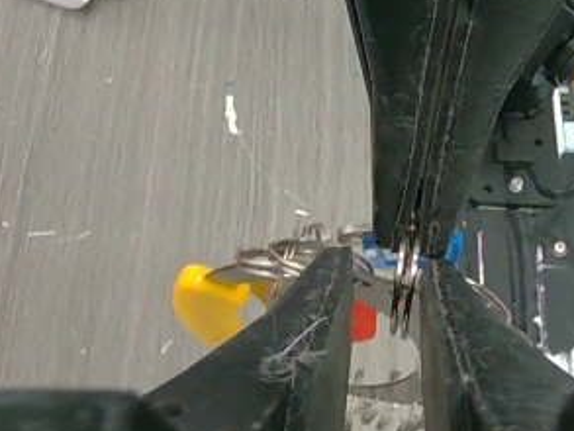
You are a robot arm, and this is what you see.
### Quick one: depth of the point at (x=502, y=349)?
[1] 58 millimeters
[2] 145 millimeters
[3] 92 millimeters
3

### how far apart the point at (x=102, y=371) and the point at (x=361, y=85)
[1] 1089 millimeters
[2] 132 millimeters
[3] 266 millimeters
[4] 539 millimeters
3

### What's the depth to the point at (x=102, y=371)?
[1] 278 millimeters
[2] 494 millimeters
2

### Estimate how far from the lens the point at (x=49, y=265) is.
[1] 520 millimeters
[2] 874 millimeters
1

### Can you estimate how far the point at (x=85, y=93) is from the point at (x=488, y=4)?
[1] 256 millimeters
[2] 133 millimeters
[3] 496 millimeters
3

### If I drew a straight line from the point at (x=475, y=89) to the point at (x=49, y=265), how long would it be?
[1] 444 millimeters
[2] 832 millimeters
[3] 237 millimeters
1

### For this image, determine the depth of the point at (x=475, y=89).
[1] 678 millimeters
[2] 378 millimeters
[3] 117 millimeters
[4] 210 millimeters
3

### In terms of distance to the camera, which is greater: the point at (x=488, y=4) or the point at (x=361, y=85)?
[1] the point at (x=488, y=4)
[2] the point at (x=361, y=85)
2

